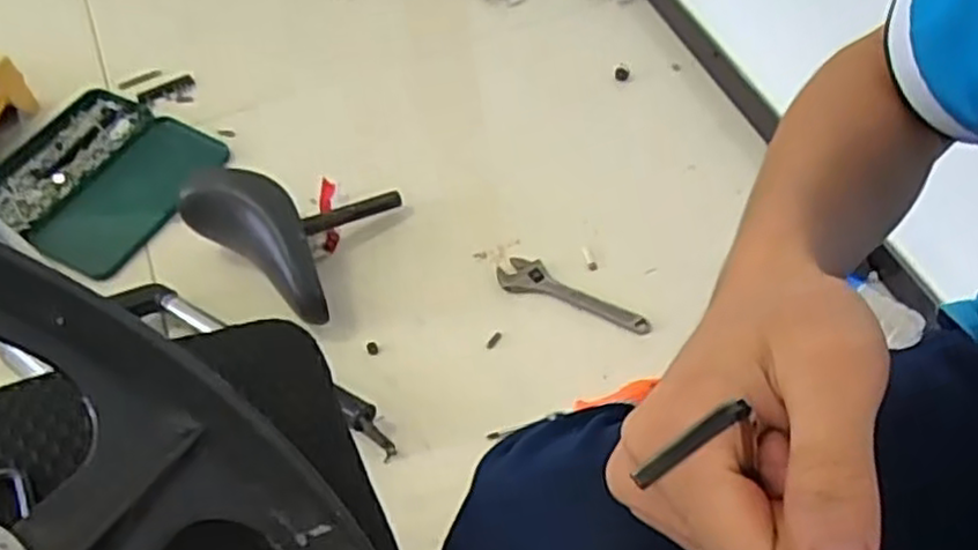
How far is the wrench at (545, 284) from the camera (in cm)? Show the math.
Edge pixels: (496, 271), (649, 321)
Actual size across the line of sight: about 19.2 cm
Size in the image = sqrt((649 - 496)^2 + (321 - 271)^2) = 161 px
Focal length: about 790 px
Depth = focal length * actual size / size in the image = 790 * 19.2 / 161 = 94.2 cm
